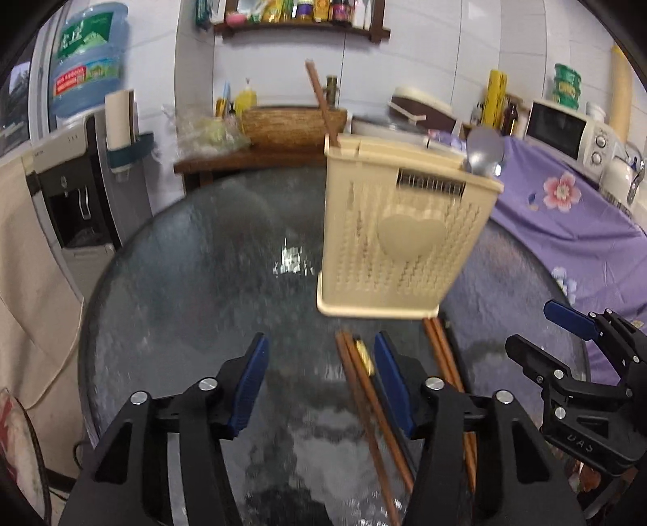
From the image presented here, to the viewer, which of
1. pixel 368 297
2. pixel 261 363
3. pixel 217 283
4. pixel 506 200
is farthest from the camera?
pixel 506 200

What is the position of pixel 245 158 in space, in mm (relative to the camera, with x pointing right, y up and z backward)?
(-237, 349, -676)

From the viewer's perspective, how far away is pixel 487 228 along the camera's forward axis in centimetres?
44.8

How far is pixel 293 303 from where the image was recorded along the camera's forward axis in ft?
0.836

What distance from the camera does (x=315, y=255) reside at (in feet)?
1.047

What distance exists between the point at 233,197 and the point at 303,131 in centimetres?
38.7

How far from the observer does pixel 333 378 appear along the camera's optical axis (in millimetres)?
194

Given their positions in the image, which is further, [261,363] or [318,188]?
[318,188]

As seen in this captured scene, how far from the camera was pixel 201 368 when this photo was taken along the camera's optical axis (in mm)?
186

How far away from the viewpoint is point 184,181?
2.417ft

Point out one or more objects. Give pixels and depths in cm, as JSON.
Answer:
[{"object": "spoon", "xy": [485, 152], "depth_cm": 16.0}, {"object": "caddy", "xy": [400, 235], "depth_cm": 18.0}, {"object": "table", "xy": [194, 275], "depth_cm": 27.2}]

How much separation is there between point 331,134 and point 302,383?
0.205m

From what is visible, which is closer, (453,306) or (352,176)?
(352,176)

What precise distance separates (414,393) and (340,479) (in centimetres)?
12.0

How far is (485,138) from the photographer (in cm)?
15.4

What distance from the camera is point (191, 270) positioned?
27.8 centimetres

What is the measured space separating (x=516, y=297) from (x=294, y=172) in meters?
0.539

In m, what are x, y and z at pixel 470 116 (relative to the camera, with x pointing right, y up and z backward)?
(0.811, 0.861, -0.991)
